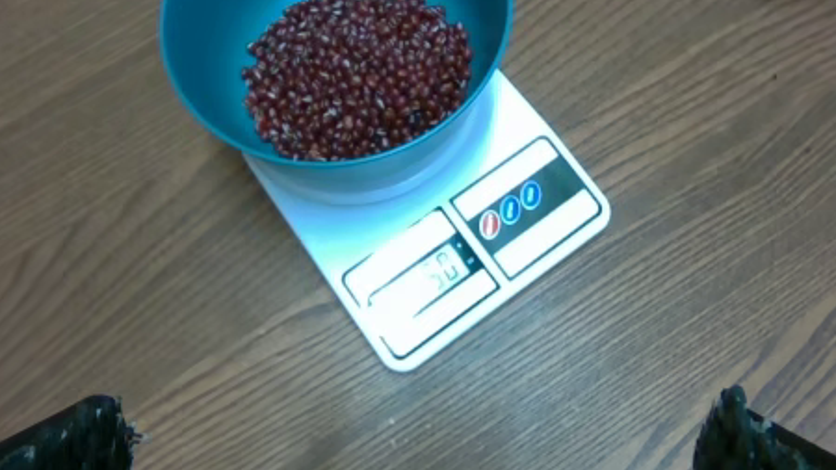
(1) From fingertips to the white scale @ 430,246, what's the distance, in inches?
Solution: 9.3 inches
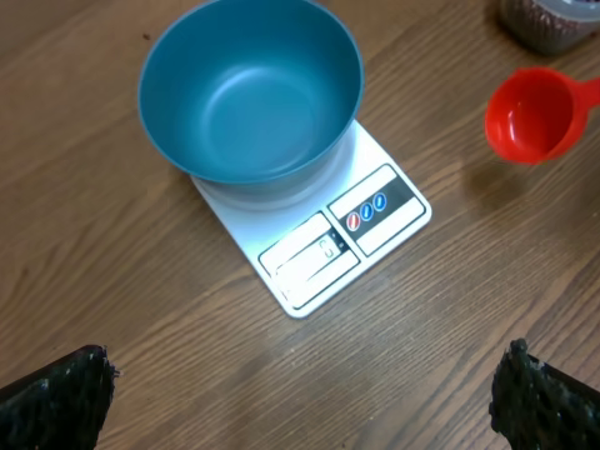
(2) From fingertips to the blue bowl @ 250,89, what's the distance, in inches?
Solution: 12.5 inches
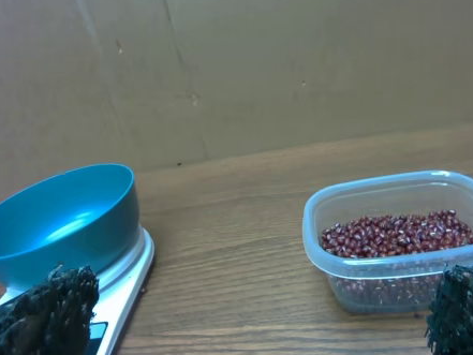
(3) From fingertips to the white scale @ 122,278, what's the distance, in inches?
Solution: 12.3 inches
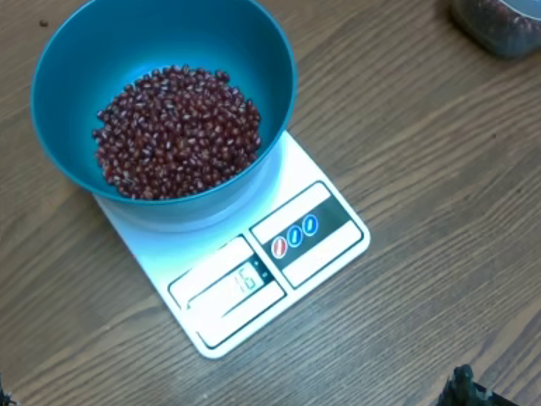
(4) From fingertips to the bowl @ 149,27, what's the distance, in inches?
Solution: 12.3 inches
